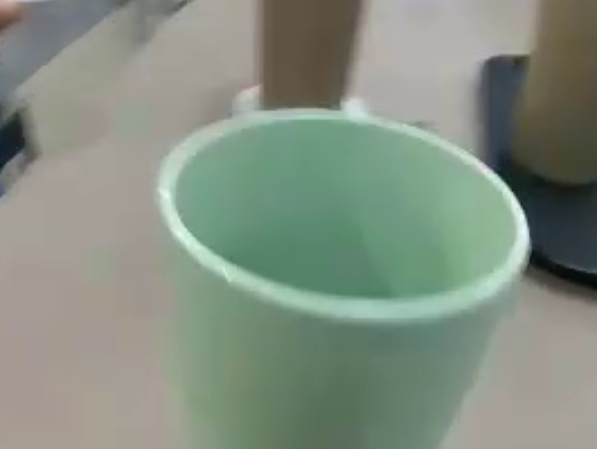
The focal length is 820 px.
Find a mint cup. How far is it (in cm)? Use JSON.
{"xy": [330, 371], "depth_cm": 17.0}
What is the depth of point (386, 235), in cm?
23.4
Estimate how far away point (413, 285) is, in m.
0.23
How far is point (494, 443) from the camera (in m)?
0.35
